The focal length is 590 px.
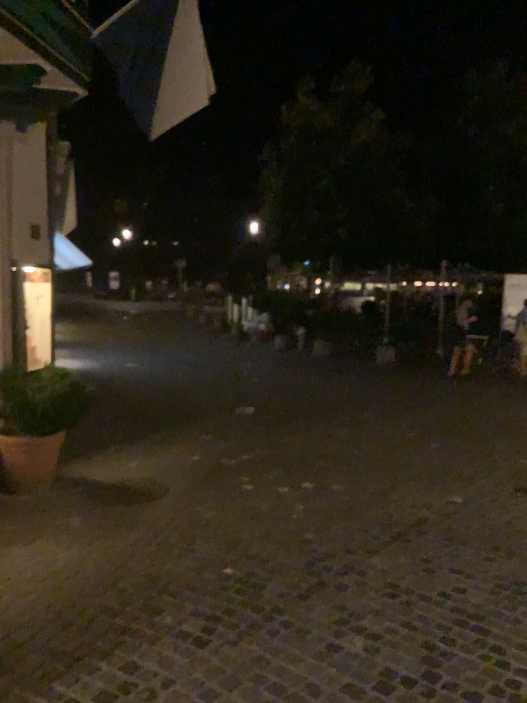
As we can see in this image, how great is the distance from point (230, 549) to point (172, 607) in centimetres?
77

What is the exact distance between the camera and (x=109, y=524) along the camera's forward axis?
419 cm

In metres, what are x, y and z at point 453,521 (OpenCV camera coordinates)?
(1.42, 1.32, 4.41)

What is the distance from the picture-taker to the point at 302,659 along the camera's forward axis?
2658 millimetres

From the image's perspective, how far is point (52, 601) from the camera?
3.11 metres

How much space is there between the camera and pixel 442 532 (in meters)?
4.19

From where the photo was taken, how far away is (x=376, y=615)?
10.0 ft

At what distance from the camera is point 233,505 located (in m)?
4.64

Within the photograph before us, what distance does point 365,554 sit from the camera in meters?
3.79

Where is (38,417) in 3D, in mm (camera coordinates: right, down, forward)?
(-1764, 579, 4664)

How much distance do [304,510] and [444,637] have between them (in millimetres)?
1761

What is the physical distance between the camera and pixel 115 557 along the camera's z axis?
3.66 meters

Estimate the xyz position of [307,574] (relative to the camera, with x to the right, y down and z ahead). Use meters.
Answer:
(0.27, 1.36, 3.49)

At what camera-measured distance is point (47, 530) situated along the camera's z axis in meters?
4.05
